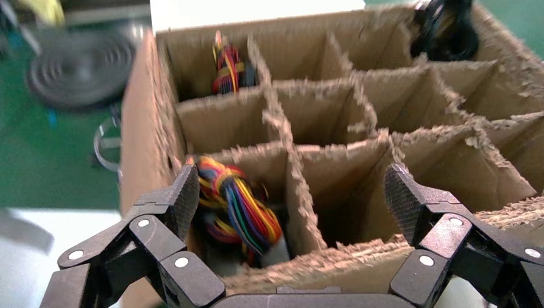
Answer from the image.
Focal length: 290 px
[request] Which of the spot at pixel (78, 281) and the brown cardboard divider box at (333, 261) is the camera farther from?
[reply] Farther: the brown cardboard divider box at (333, 261)
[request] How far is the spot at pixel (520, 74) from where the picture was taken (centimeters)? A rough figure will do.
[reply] Its depth is about 31 centimeters.
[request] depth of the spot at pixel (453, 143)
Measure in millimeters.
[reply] It's about 285 millimeters away.
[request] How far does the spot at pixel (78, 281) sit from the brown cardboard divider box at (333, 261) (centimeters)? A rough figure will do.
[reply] Looks like 14 centimeters.
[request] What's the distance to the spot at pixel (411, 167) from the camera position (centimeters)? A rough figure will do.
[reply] Roughly 30 centimeters.
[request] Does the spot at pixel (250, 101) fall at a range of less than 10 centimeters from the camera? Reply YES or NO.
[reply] NO
